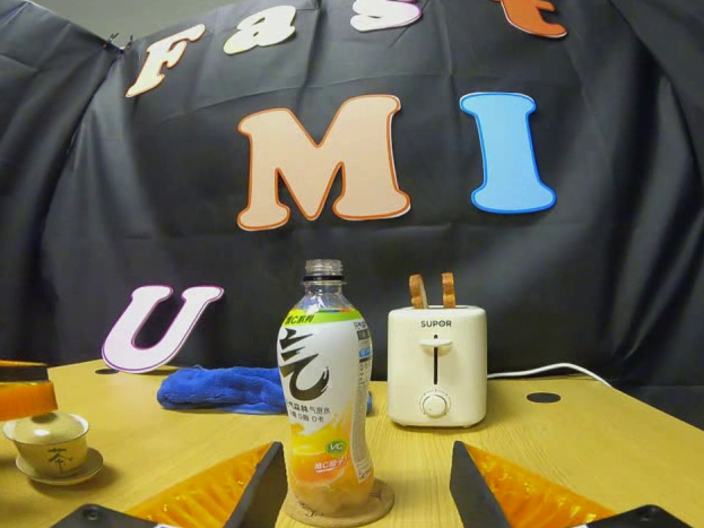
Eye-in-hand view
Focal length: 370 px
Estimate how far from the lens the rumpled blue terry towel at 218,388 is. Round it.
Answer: 47 cm
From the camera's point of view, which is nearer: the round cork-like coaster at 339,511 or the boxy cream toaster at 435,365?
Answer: the round cork-like coaster
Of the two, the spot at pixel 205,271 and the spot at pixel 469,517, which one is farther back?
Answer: the spot at pixel 205,271
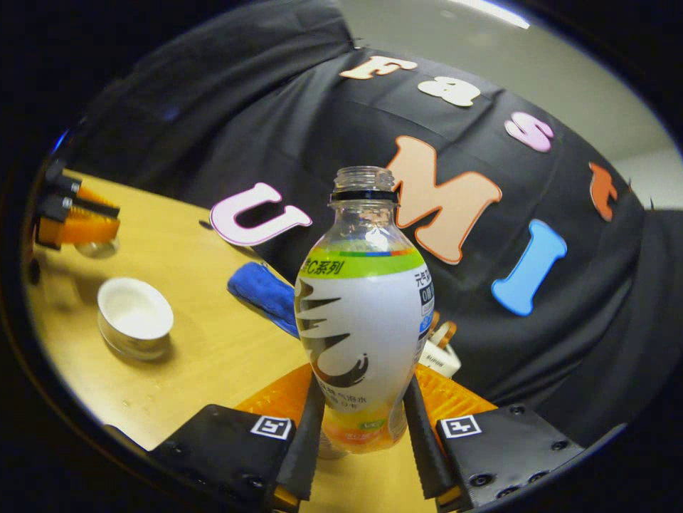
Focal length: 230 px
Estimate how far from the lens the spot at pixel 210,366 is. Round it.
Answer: 23 cm
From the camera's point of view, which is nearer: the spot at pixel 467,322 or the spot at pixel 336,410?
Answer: the spot at pixel 336,410
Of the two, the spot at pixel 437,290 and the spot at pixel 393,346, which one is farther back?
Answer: the spot at pixel 437,290
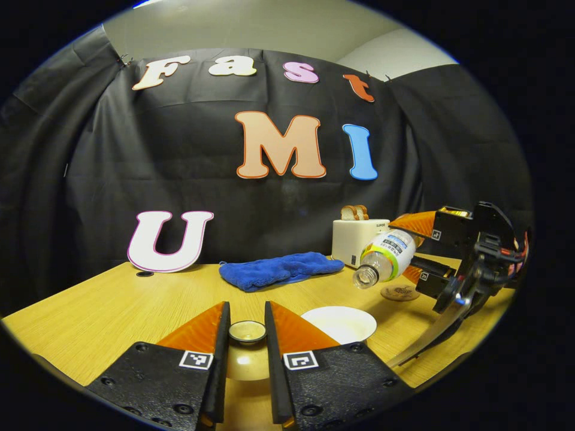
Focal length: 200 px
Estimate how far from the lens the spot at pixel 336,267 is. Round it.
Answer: 53 cm
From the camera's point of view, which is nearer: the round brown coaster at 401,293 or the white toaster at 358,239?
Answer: the round brown coaster
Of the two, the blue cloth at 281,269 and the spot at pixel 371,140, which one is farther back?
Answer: the spot at pixel 371,140
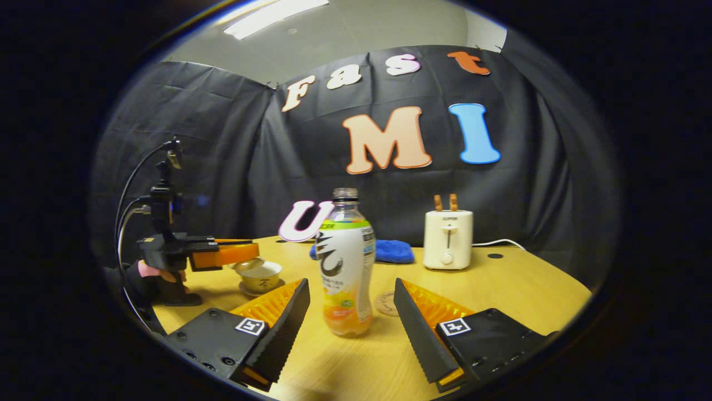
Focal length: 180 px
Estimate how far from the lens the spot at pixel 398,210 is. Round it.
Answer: 74 cm
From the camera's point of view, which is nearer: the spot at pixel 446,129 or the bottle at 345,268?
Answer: the bottle at 345,268
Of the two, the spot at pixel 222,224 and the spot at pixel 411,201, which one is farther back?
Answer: the spot at pixel 222,224
